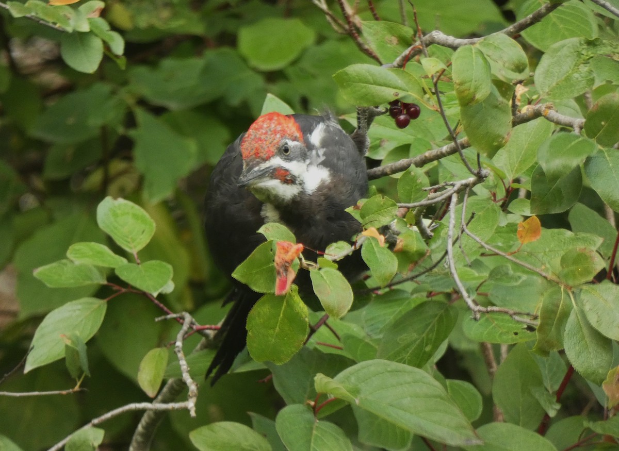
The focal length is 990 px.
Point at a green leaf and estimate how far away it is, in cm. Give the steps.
Pixel: (404, 399)
Endpoints: (319, 374), (477, 439)
Size in pixels = √((477 - 319)² + (439 - 374)²) = 171 px
True size ≈ 10.0 cm
Distance from the camera = focal length × true size / size in pixels = 990 × 10.0 / 171 = 57.9 cm
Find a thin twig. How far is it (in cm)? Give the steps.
Pixel: (453, 262)
Endpoints: (452, 194), (475, 319)
Size in pixels = √((475 - 452)² + (319 - 194)²) = 127 px
True size ≈ 7.5 cm
Distance from the camera = focal length × true size / size in pixels = 990 × 7.5 / 127 = 58.5 cm
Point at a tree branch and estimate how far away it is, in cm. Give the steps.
Pixel: (418, 160)
Endpoints: (368, 176), (469, 143)
Size in pixels = √((469 - 368)² + (176 - 143)²) = 106 px
True size ≈ 7.6 cm
Distance from the camera = focal length × true size / size in pixels = 990 × 7.6 / 106 = 71.0 cm
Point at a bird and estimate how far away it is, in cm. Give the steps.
Pixel: (284, 195)
Endpoints: (207, 376), (331, 116)
Size in pixels = √((331 - 207)² + (376 - 116)²) = 288 px
True size ≈ 23.6 cm
Distance from the camera = focal length × true size / size in pixels = 990 × 23.6 / 288 = 81.1 cm
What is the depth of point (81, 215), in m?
1.07
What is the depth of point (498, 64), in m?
0.57
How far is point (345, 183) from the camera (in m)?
0.83
